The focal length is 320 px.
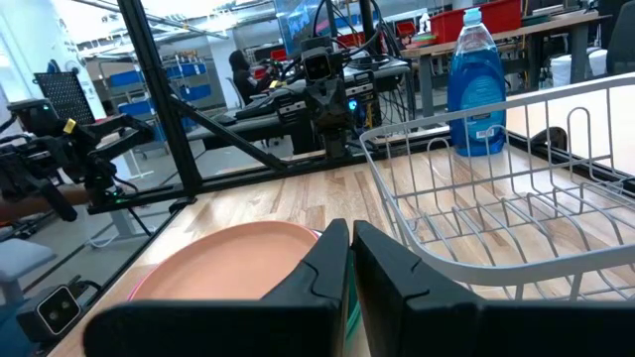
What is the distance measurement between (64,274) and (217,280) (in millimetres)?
2629

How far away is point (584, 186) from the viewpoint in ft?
1.434

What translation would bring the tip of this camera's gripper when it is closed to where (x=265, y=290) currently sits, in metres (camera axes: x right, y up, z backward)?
(-0.069, -0.099, -0.232)

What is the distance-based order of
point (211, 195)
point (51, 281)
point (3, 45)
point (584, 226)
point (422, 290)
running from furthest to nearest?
point (3, 45), point (51, 281), point (211, 195), point (584, 226), point (422, 290)

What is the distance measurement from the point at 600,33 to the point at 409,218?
367.5 centimetres

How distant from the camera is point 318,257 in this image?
2.98 inches

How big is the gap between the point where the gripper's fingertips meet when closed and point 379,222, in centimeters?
37.2

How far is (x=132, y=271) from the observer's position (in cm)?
48.7

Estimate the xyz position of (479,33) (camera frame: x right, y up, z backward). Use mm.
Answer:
(308, 284, -615)

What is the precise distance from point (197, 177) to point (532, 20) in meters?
3.183

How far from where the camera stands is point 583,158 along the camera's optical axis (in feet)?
1.722

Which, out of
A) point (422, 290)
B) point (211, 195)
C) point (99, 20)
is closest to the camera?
point (422, 290)

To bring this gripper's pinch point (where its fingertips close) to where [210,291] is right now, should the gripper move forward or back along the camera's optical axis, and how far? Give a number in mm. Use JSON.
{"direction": "forward", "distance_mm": 247}

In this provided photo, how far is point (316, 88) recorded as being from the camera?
0.568 metres

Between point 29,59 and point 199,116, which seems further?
point 29,59

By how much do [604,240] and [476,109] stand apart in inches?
8.27

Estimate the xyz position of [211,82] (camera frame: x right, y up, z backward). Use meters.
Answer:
(-1.517, 1.354, -4.464)

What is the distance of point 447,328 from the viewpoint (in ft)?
0.141

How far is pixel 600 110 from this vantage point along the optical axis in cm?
71.8

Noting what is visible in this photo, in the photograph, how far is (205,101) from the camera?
448.4 centimetres

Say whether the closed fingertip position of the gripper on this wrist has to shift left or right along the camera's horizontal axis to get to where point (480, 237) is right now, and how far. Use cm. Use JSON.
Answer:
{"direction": "right", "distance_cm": 17.3}

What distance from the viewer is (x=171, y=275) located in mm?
362

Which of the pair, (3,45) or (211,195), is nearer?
(211,195)

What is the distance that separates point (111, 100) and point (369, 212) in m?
4.964

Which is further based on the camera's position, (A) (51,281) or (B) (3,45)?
(B) (3,45)

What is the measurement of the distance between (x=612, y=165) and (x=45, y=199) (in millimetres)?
1049

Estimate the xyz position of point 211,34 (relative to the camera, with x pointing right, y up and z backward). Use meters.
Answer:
(-1.447, 1.939, -4.247)
